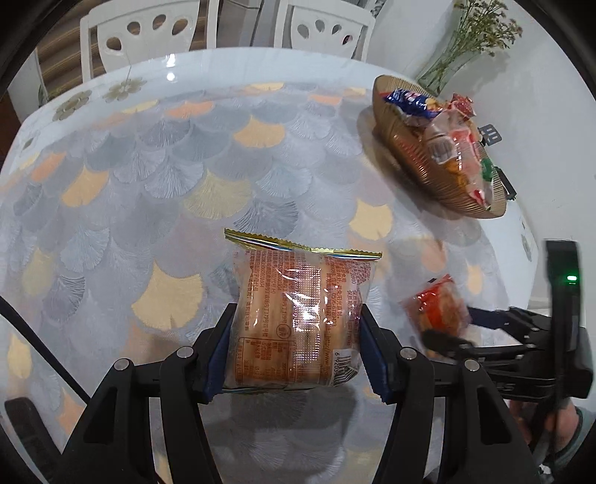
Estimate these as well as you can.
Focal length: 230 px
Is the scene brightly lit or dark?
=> Brightly lit
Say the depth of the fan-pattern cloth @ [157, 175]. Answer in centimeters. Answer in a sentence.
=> The depth is 16.8cm.
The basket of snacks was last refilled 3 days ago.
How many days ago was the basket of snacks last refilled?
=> 3 days ago
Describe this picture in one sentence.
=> A black gripper holds a clear packet of orange-brown food over a table with a patterned cover, with a basket of snacks, another gripper and white chairs around it.
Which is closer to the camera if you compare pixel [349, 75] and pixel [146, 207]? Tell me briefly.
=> Going with pixel [146, 207].
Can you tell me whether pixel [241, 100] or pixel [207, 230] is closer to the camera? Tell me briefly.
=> Closer: pixel [207, 230]
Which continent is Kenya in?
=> Kenya is in Africa.
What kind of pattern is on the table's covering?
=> Overlapping fan or scale shapes
